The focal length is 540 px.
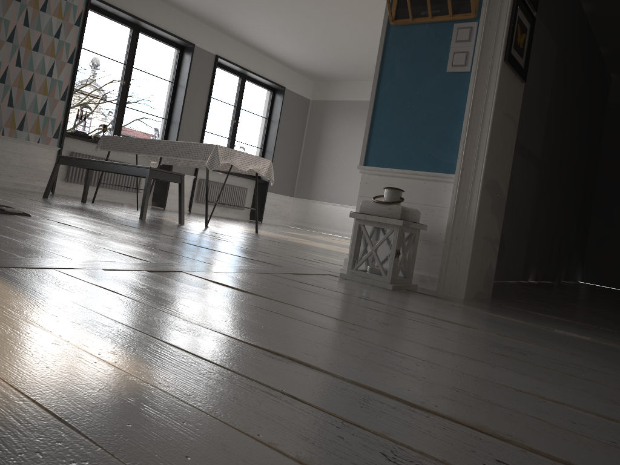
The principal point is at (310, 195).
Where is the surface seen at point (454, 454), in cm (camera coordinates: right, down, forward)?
(18, 33, 68)

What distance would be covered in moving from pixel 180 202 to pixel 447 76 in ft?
9.46

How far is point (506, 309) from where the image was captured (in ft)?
8.16

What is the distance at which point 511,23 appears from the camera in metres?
2.62

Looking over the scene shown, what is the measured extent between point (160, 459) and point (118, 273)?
117 cm

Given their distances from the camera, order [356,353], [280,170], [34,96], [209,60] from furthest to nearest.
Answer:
[280,170] → [209,60] → [34,96] → [356,353]

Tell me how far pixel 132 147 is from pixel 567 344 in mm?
4940

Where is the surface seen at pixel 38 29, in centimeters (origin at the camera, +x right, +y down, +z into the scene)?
(-329, -202, 650)

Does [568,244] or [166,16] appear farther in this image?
[166,16]

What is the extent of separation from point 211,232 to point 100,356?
12.2 feet

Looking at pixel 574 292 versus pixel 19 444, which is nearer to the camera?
pixel 19 444

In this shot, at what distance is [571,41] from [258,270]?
15.7 ft

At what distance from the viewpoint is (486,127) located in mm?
2597

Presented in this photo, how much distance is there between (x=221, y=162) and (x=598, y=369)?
4.06 m

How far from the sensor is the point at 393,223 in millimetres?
2463

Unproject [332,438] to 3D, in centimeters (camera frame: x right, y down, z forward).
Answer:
(3, 30, 67)

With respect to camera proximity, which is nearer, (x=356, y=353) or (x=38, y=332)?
(x=38, y=332)

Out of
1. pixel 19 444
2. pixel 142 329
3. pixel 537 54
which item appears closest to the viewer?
pixel 19 444

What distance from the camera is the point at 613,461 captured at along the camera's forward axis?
0.75 m

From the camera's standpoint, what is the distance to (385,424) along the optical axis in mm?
748

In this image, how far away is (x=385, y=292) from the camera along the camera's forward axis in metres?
2.32

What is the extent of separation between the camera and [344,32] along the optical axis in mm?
7809

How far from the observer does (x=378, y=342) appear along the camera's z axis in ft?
4.19
